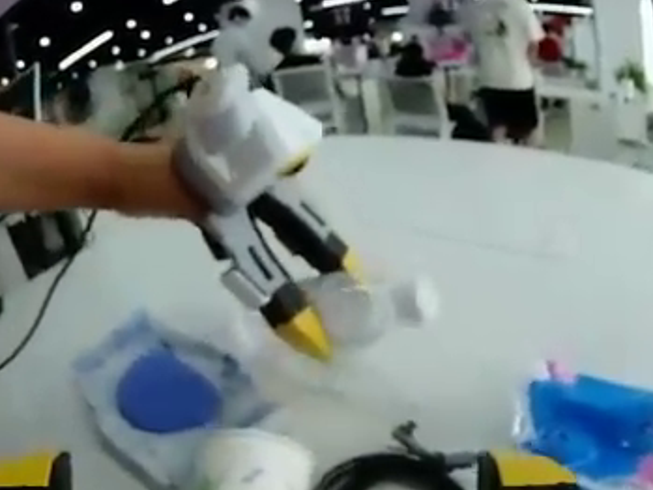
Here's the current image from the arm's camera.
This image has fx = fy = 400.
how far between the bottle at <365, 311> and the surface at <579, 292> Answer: 28.1 centimetres
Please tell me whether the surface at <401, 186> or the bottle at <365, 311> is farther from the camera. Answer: The surface at <401, 186>
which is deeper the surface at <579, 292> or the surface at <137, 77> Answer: The surface at <137, 77>
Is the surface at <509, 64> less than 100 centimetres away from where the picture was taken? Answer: No
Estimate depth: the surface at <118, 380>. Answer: 31.3 centimetres
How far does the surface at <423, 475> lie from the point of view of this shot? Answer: 21.1 centimetres
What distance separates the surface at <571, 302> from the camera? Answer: 36.3 centimetres
